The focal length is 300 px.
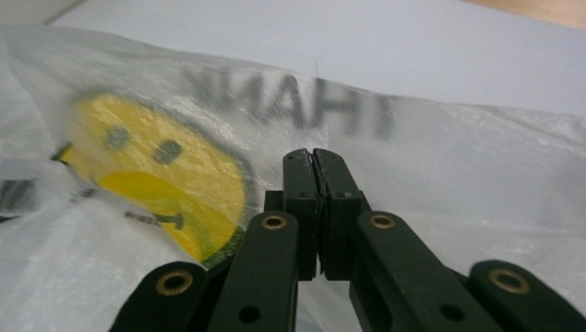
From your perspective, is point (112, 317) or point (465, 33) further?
point (465, 33)

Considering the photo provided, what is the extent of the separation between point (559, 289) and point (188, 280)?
129mm

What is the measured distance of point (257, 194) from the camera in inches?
4.83

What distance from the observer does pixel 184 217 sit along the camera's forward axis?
115 millimetres

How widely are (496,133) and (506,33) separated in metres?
0.082

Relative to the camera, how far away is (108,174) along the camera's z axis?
130 mm

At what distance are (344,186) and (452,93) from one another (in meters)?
0.118

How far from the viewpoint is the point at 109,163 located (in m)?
0.130

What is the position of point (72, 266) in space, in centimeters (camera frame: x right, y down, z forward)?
(-10.5, 4.8, 14.2)

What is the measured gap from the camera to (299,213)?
0.255 ft

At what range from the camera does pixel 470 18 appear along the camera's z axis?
195 millimetres

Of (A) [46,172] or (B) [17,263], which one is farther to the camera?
(A) [46,172]

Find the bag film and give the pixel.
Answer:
[448,159]

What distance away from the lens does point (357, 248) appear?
71 millimetres

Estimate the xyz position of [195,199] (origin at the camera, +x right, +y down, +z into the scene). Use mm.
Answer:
(-38, 13, 118)

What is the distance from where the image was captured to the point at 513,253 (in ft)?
0.380

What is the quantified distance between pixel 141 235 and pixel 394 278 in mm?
131

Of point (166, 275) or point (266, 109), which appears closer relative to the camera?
point (166, 275)
